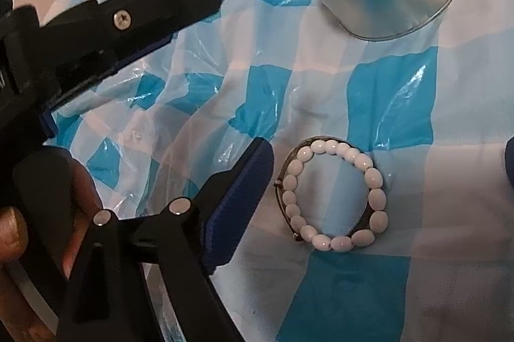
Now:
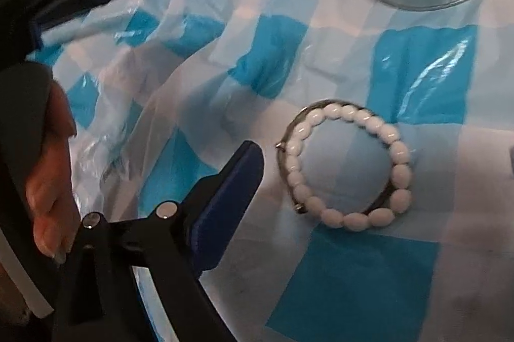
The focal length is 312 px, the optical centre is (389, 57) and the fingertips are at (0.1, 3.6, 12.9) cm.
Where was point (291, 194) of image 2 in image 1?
[288, 224]
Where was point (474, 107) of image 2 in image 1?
[440, 127]
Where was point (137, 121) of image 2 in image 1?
[156, 177]
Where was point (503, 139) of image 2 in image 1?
[469, 154]
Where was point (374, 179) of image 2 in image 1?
[355, 204]
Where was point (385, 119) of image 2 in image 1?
[361, 149]
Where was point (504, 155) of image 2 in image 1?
[471, 169]
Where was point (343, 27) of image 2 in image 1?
[321, 68]
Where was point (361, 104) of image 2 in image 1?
[341, 138]
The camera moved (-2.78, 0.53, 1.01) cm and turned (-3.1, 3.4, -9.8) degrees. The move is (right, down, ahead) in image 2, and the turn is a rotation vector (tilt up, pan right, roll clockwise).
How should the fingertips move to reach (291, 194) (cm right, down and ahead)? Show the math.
In image 1: (288, 224)
Lens distortion: too large to triangulate
Estimated depth ≈ 12.8 cm
Right of the camera ≈ -4.5 cm
Down from the camera ≈ 6.2 cm
From the fingertips = (right, down, depth) - fingertips = (-4.5, 6.2, 12.8) - (0.1, 3.6, 12.9) = (-4.6, 2.6, -0.1) cm
Between the fingers? no
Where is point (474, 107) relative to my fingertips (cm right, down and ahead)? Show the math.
In image 1: (440, 127)
Lens distortion: small
Corrected for the turn = (440, 127) rotated by (3.1, -3.4, 9.8) degrees = (410, 115)
Parallax in x = 410 - 474 = -64 px
Pixels from centre = 410 - 389 = 21 px
Depth = (focal length * move right - pixels from centre * move ahead) / parallax = (312 * (-2.78) - 21 * 1.01) / (-64) = (-867.36 - 21.21) / (-64) = -888.57 / (-64) = 13.9 cm
Right of the camera = (x - centre x) * depth / focal length = (474 - 389) * 13.9 / 312 = 3.8 cm
Down from the camera = (y - centre y) * depth / focal length = (107 - 57) * 13.9 / 312 = 2.2 cm
From the fingertips = (right, down, depth) - fingertips = (3.8, 2.2, 13.9) - (0.1, 3.6, 12.9) = (3.7, -1.4, 1.0) cm
Between the fingers? maybe
